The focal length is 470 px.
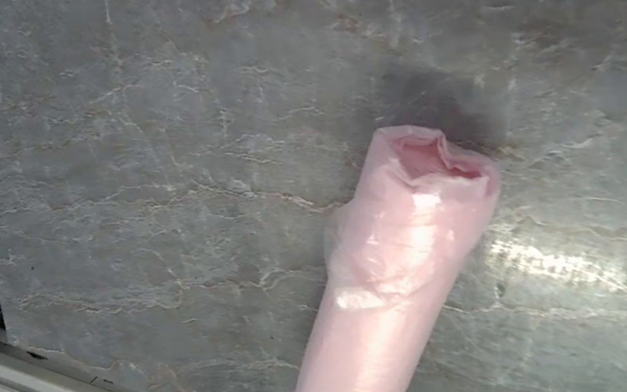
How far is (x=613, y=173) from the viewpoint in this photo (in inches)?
6.37

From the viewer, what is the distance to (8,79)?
27.5cm

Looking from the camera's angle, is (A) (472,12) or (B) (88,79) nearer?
(A) (472,12)

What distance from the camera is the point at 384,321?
0.556 ft

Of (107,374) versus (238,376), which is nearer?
(238,376)

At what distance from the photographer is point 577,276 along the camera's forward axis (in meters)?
0.179

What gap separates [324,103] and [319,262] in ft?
0.239

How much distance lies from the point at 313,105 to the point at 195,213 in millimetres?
88

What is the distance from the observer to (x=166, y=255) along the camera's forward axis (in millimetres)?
272

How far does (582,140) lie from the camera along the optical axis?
163 millimetres

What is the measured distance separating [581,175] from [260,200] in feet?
0.470

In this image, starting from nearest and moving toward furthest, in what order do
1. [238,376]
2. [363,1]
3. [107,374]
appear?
[363,1] → [238,376] → [107,374]

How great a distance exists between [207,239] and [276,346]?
0.215 ft

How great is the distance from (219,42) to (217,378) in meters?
0.180

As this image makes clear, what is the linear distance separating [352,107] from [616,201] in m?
0.110

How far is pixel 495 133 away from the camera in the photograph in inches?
6.95

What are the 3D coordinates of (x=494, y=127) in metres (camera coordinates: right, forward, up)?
(0.072, 0.176, 0.025)

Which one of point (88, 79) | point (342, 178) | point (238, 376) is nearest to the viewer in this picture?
point (342, 178)

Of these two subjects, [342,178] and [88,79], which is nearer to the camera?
[342,178]

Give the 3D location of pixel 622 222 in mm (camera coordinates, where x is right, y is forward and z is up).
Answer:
(120, 166, -10)

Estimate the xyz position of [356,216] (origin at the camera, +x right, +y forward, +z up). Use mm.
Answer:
(16, 162, -7)

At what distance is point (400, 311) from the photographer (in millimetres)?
167

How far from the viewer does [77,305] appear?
317 millimetres
